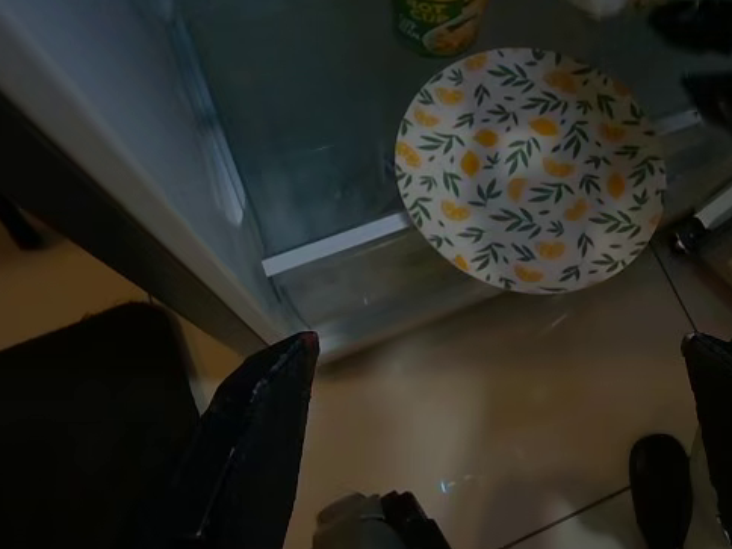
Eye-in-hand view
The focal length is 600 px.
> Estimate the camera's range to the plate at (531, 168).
13.0 inches
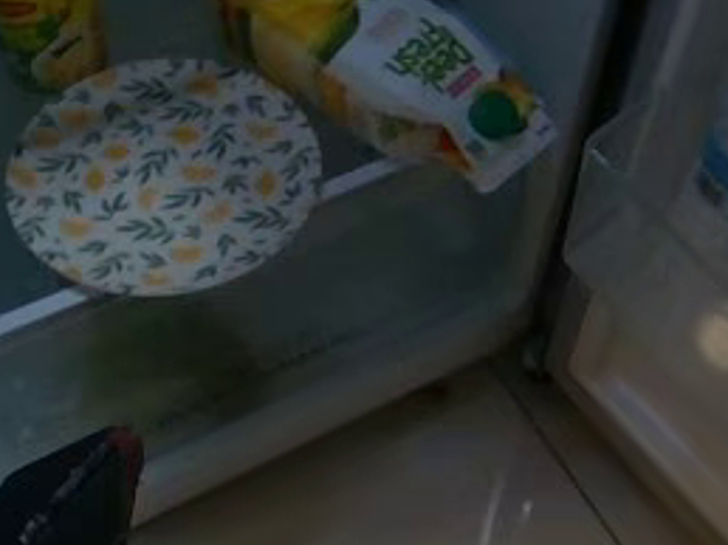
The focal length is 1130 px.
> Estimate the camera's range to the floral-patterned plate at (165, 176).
21.4 inches
